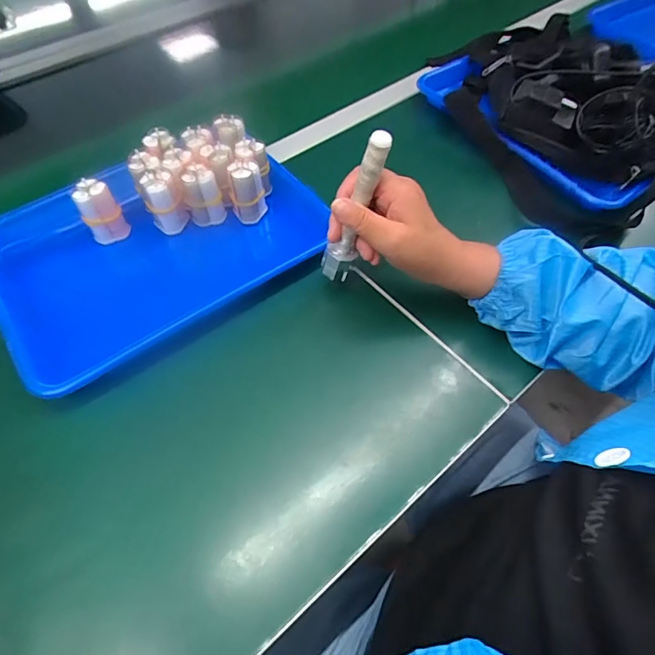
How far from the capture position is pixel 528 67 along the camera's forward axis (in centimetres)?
56.9

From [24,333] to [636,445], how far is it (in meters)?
0.49

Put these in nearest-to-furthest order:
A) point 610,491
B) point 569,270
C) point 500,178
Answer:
point 610,491, point 569,270, point 500,178

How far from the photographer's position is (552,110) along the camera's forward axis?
52.7 centimetres

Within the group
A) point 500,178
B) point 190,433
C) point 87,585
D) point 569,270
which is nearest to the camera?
point 569,270

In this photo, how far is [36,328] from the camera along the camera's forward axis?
16.28 inches

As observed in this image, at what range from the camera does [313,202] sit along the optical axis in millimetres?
491

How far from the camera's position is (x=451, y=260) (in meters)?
0.38

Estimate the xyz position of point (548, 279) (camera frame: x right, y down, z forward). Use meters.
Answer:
(0.193, -0.042, 0.379)

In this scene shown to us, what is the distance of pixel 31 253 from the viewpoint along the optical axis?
46.1 cm

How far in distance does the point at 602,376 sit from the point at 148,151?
0.51 m

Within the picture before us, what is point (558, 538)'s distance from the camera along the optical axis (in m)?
0.26

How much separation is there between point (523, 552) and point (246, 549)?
1.185 feet

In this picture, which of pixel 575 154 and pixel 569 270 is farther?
pixel 575 154

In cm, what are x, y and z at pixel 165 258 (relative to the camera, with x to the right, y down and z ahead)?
(-19.1, -8.1, 51.1)

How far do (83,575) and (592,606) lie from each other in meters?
0.42

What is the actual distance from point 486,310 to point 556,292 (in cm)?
6.2

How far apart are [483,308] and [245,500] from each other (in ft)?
1.19

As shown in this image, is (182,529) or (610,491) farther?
(182,529)

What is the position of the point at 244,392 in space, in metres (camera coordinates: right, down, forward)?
(-0.097, 0.076, 0.508)

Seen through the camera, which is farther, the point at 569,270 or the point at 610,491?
the point at 569,270

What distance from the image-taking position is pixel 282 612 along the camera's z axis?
0.51 m

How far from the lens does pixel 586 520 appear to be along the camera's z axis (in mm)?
246
